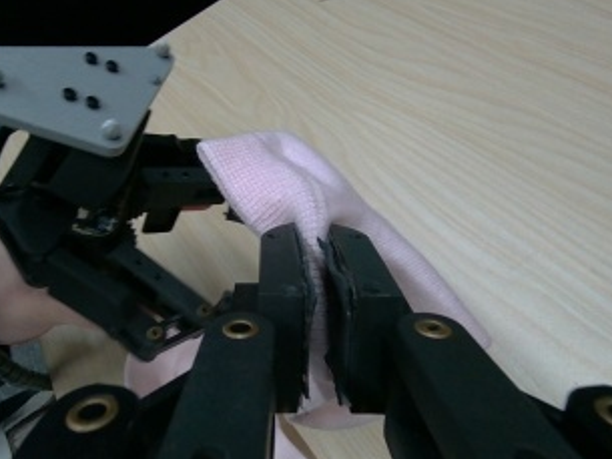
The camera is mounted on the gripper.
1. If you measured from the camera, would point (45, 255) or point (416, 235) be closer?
Going with point (45, 255).
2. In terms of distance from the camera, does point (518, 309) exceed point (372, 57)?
no
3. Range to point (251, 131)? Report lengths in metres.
0.361 meters from the camera.
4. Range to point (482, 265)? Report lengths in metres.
I'd estimate 0.261 meters.
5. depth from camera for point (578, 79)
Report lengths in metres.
Depth: 0.319 meters.
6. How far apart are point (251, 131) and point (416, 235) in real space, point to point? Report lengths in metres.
~0.164 meters
